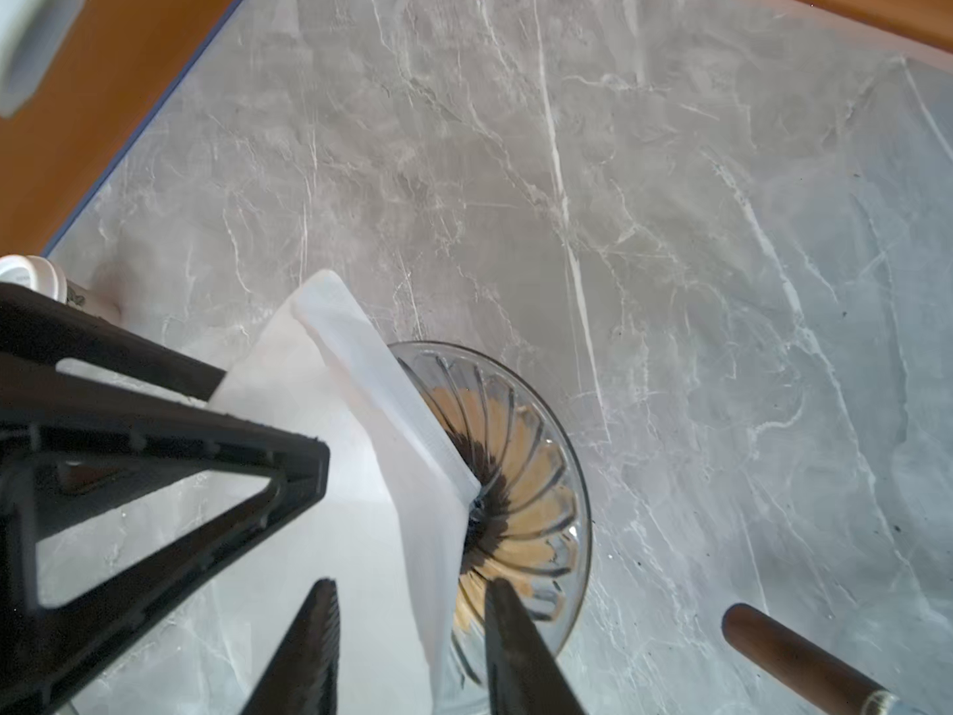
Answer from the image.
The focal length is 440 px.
you're the gripper. is the brown handle less than 3.8 in from your fingertips?
(A) Yes
(B) No
Answer:
(B) No
